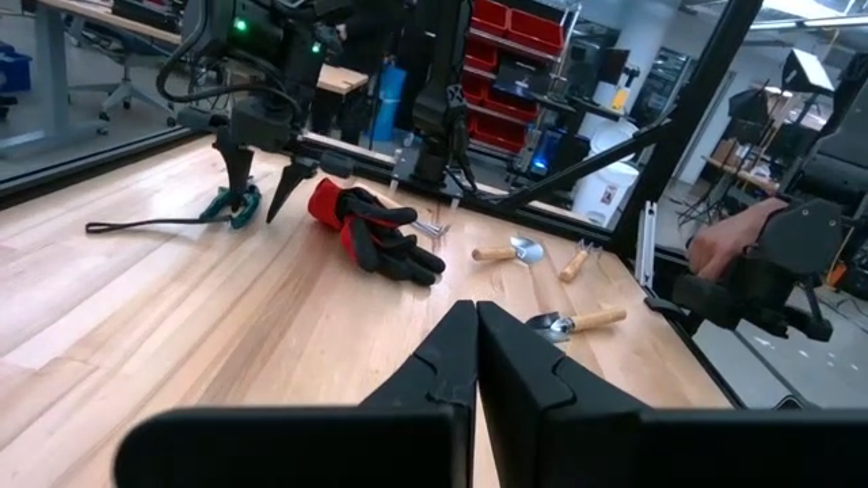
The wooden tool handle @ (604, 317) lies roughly 17.4 in from the fingertips.
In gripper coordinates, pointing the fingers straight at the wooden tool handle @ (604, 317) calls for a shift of 7.2 in to the right and 7.6 in down.
